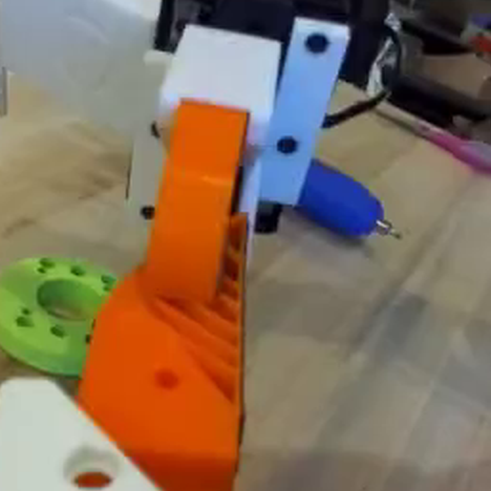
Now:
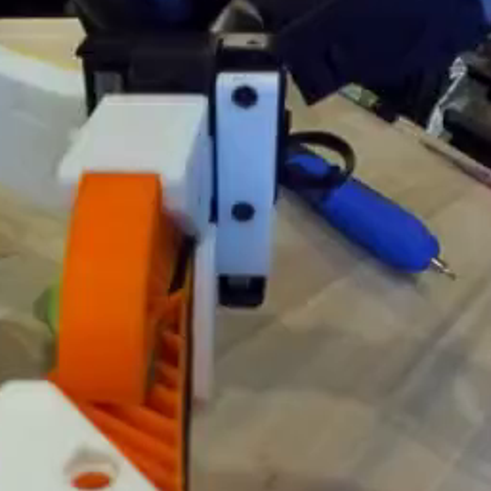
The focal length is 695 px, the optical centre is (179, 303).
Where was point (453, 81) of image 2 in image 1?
[389, 37]
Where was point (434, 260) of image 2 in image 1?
[379, 222]
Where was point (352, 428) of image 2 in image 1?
[310, 402]
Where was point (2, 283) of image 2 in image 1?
out of view
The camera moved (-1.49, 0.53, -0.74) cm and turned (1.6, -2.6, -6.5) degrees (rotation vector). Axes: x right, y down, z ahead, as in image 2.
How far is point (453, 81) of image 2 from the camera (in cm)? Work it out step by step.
In image 1: (389, 37)
Lens distortion: small
Corrected for the turn = (389, 37) rotated by (-1.6, 2.6, 6.5) degrees = (450, 82)
Disparity in x = 450 - 453 = -3 px, too small to triangulate
Estimated depth ≈ 178.3 cm
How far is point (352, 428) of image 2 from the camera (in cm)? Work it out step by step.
In image 1: (310, 402)
Lens distortion: small
Corrected for the turn = (310, 402) rotated by (-1.6, 2.6, 6.5) degrees = (330, 439)
Disparity in x = 330 - 352 = -22 px
Pixels from centre = 330 - 179 = 151 px
Depth = (focal length × move right - pixels from centre × move ahead) / disparity = (695 × (-1.49) - 151 × (-0.74)) / (-22) = (-1035.55 - (-111.74)) / (-22) = -923.81 / (-22) = 42.0 cm
